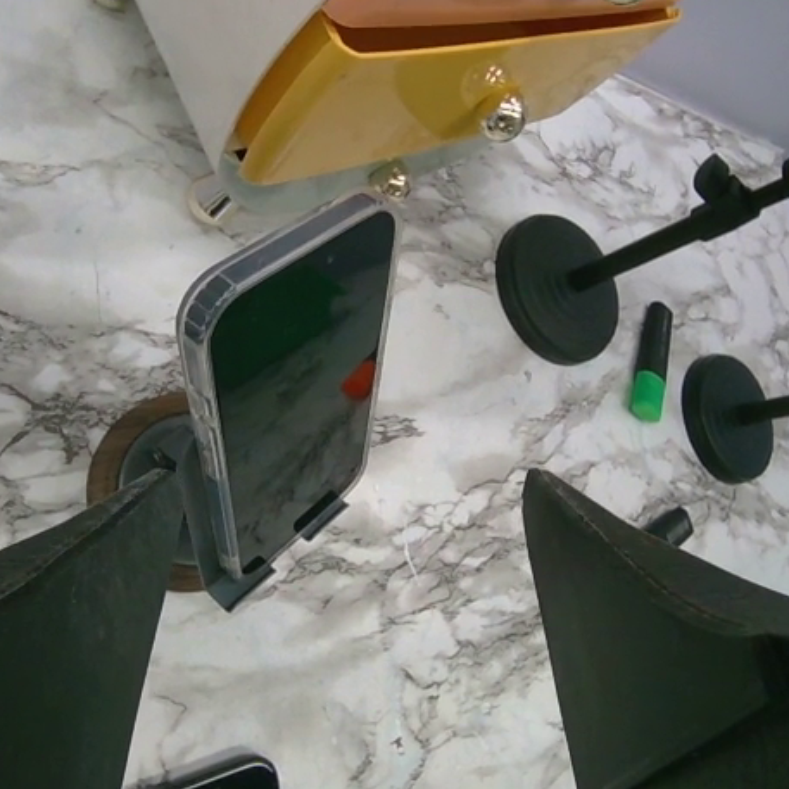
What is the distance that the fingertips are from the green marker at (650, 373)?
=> It's 42.8 centimeters.
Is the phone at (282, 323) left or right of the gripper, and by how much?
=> For the phone at (282, 323): 2.0 centimeters to the left.
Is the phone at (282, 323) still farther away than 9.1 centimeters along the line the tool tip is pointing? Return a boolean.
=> False
